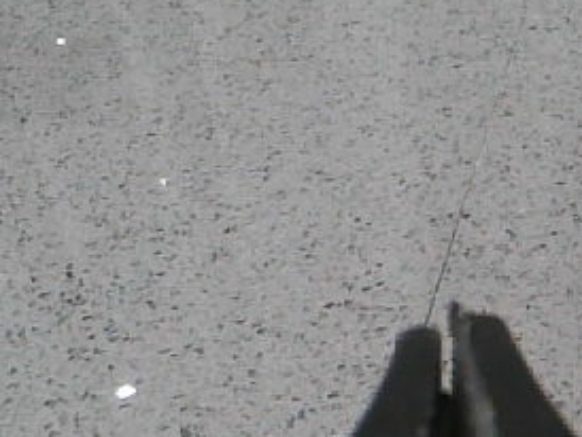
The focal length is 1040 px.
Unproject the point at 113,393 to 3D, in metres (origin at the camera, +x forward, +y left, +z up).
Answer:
(0.321, 0.050, -0.050)

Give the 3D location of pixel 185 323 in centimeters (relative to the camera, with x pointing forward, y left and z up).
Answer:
(33.8, 3.2, -3.2)

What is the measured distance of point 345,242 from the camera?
1.169 feet

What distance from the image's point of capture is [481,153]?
1.259ft

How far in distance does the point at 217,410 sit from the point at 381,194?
10.1 cm

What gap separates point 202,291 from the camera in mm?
347

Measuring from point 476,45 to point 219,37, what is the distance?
11.2 cm

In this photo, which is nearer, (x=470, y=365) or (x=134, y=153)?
(x=470, y=365)

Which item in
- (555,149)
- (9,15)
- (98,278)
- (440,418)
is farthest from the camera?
(9,15)

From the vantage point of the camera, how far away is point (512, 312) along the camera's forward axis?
12.84 inches

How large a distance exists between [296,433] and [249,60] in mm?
188

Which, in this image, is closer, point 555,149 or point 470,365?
point 470,365

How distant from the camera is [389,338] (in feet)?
1.063

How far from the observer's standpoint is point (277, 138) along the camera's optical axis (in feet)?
1.316

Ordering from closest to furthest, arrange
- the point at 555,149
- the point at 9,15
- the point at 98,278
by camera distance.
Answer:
the point at 98,278 < the point at 555,149 < the point at 9,15

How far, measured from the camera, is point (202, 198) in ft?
1.246

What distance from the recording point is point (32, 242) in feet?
1.221

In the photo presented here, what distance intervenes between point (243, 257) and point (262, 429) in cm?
6.9

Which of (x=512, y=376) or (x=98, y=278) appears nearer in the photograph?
(x=512, y=376)

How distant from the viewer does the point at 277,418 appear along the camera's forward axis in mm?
308

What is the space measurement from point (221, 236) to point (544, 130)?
0.128m

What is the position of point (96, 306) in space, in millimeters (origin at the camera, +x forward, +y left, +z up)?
(347, 60, -27)
